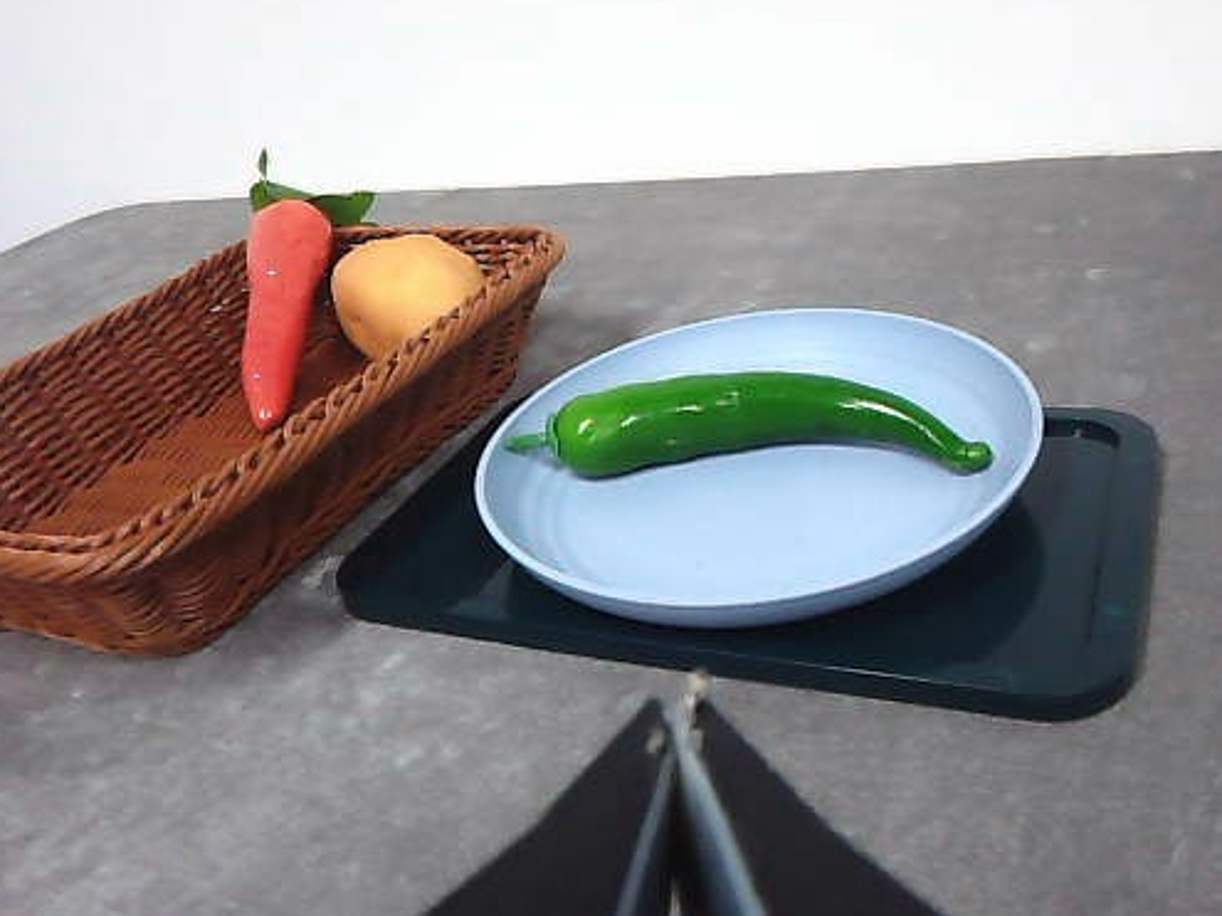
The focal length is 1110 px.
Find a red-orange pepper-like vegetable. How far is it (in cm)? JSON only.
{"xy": [292, 233], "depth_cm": 53.7}
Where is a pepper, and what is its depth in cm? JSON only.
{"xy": [615, 430], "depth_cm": 41.4}
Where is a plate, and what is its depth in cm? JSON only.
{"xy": [773, 534], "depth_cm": 38.2}
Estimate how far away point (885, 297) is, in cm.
55.3
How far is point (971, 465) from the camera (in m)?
0.383
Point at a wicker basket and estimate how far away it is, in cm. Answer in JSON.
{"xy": [95, 497], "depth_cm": 47.4}
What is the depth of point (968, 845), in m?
0.266
